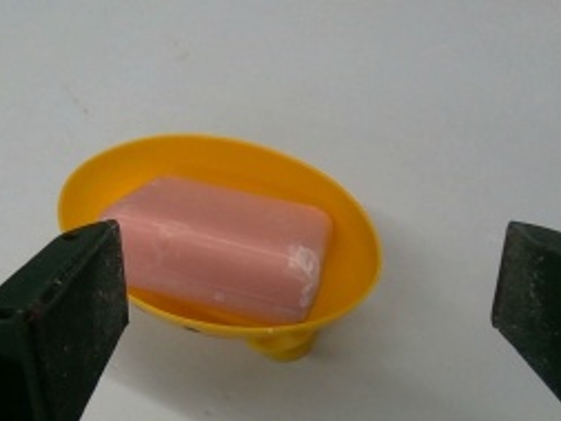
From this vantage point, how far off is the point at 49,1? 367 millimeters, roughly.
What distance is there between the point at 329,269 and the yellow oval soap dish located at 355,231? Roughly 17 millimeters.
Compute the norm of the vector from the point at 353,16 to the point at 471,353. I get 224 millimeters.
